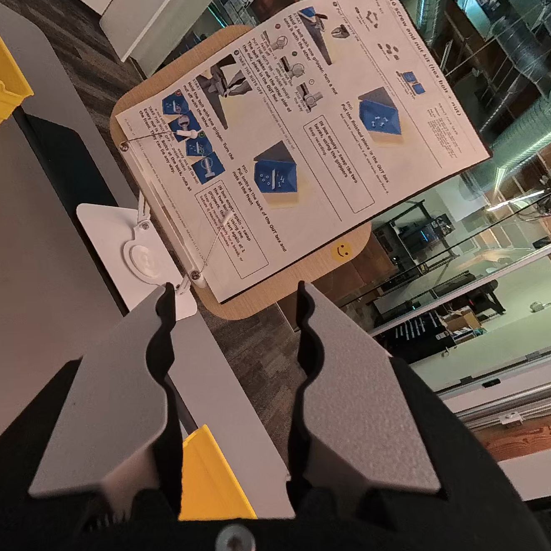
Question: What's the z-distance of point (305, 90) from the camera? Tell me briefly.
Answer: Maybe 0.45 m.

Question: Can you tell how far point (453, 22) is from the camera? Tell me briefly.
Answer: 4.98 m.

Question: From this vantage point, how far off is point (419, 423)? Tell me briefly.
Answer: That's 0.07 m.

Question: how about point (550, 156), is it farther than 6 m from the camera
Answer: No.

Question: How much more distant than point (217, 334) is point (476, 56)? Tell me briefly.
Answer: That's about 3.22 m.

